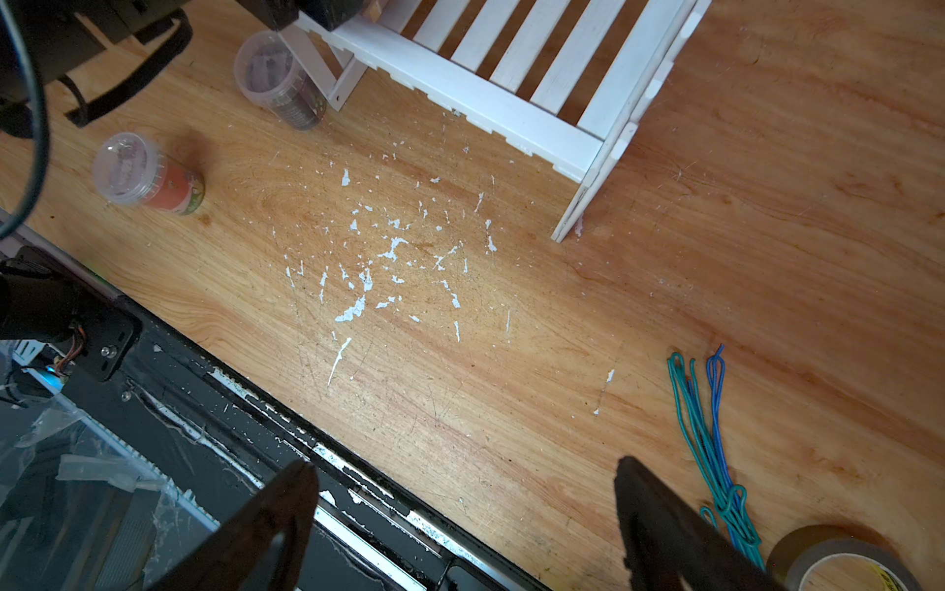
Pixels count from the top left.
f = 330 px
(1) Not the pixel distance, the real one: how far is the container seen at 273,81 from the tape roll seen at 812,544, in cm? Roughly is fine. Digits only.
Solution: 60
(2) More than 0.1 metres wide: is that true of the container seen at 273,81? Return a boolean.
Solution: false
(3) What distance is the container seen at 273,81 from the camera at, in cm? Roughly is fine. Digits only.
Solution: 33
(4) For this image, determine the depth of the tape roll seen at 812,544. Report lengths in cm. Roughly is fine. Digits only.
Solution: 26
